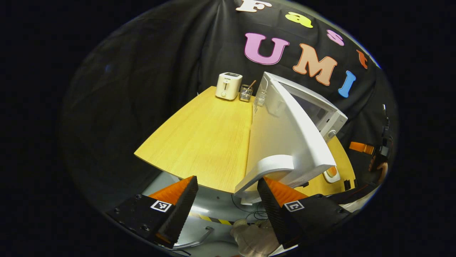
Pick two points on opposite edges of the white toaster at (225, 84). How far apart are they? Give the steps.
Real span ≈ 13.1 cm
Edges: (216, 83), (239, 88)
Span in pixels = √((239 − 216)² + (88 − 83)²) = 24 px
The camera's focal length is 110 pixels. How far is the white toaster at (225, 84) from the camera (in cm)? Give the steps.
Distance = focal length × real span / span in pixels = 110 × 13.1 / 24 = 60.0 cm
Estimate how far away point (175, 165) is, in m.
0.269
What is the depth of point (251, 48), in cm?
61.1
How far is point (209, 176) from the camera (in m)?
0.270
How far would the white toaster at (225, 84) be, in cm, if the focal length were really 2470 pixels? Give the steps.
Distance = focal length × real span / span in pixels = 2470 × 13.1 / 24 = 1348.2 cm
